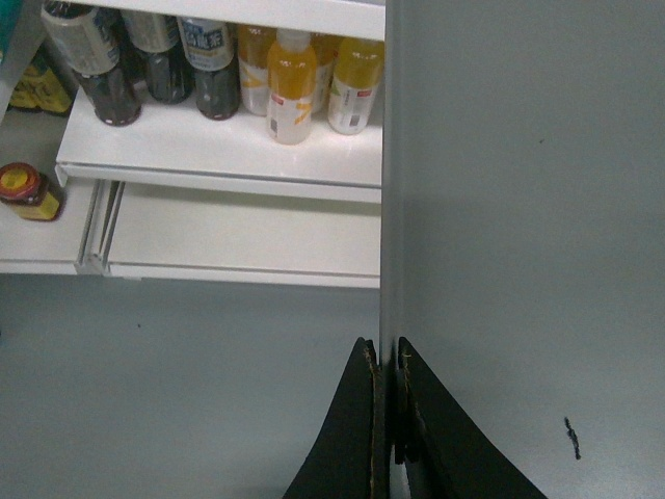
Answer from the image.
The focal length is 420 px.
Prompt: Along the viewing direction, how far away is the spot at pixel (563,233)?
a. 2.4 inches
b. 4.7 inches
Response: b

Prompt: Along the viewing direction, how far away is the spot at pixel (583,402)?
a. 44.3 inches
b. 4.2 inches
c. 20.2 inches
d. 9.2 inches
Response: b

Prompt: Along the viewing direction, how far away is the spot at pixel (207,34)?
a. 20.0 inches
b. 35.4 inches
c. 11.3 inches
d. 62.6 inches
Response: a

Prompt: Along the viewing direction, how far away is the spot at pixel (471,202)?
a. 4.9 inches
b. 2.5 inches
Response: a

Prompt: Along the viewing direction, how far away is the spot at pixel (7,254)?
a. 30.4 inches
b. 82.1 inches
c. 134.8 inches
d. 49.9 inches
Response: a

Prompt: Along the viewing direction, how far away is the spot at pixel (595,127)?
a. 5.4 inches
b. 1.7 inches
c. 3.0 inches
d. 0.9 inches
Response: a

